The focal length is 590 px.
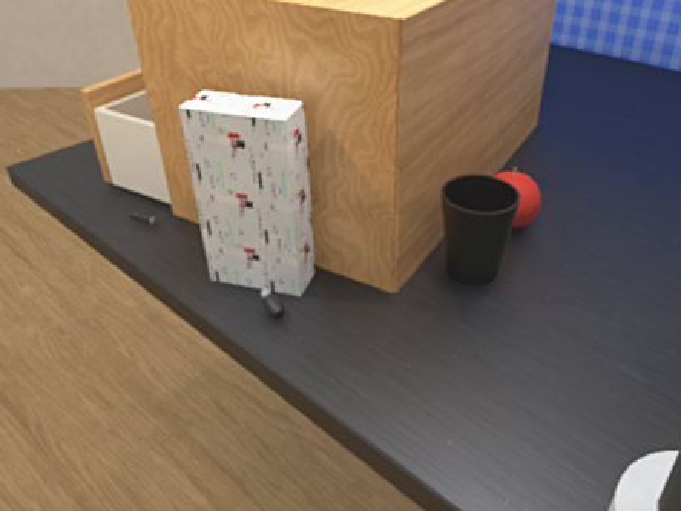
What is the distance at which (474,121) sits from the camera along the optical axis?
62.7 centimetres

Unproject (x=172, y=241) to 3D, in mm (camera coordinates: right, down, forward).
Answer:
(-179, -17, 659)

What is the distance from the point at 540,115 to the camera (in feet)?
2.997

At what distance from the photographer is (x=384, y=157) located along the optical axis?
495 mm

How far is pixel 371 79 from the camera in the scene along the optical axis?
461 millimetres

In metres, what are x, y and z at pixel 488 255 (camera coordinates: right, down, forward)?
(0.140, -0.001, 0.551)

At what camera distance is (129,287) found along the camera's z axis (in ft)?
5.938

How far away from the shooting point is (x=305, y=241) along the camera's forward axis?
564 millimetres

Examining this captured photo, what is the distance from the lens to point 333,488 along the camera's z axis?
4.106 ft

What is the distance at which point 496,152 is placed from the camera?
2.405ft

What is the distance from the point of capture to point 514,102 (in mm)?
739
